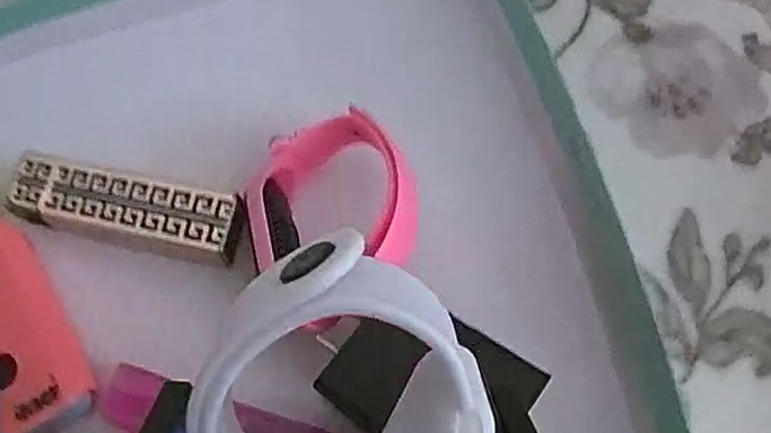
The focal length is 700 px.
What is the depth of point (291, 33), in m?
0.250
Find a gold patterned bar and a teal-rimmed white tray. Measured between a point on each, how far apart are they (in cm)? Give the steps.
Gold patterned bar: at (126, 208), depth: about 21.2 cm
Teal-rimmed white tray: at (527, 38), depth: about 22.0 cm
Gap in the image plane: about 14.2 cm
Depth gap = 22.0 - 21.2 = 0.8 cm
Total distance = sqrt(gap in the image plane^2 + depth gap^2) = sqrt(14.2^2 + 0.8^2) = 14.2 cm
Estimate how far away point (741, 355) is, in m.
0.200
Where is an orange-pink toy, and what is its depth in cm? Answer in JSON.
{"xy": [19, 326], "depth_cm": 19.4}
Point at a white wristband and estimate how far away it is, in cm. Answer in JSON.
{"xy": [409, 427], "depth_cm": 10.9}
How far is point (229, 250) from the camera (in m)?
0.210
